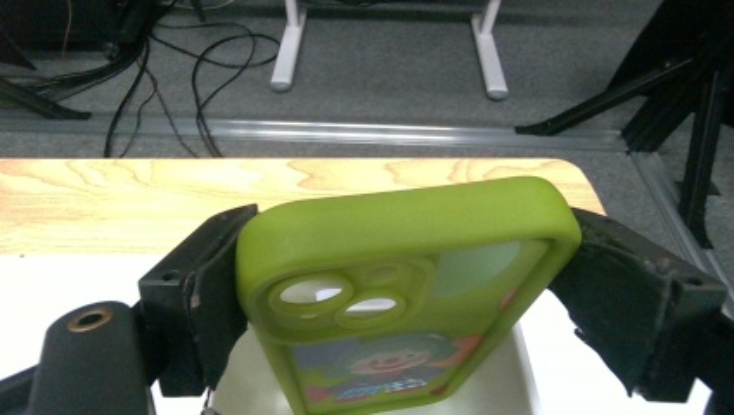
Q: Could you tell me how far apart the surface at (340, 265) and the surface at (393, 89) really are? Measure in cm.
A: 132.8
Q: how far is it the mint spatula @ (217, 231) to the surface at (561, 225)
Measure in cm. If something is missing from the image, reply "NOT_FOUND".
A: NOT_FOUND
Q: Quick check: how far is the surface at (132, 156) from the green phone case @ (407, 286)? Measure in cm. If something is missing from the image, reply "NOT_FOUND".
A: 126.1
Q: What depth does the camera see the surface at (118, 191) at? Measure in cm.
A: 28.8
